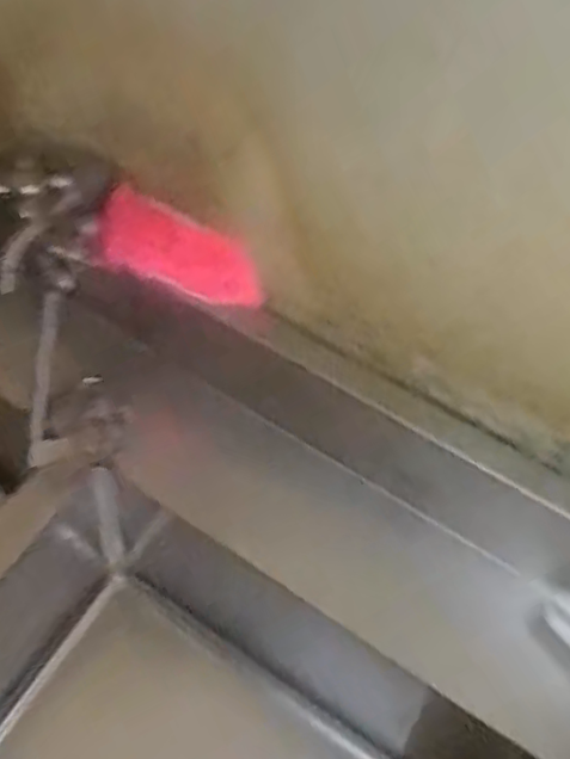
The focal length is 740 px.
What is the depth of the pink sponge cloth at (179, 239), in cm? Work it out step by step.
Endpoints: (99, 217), (264, 302)
Physical size: about 15.1 cm
Apparent size = sqrt((264 - 99)^2 + (302 - 217)^2) = 186 px
Depth = focal length * physical size / apparent size = 740 * 15.1 / 186 = 60.1 cm
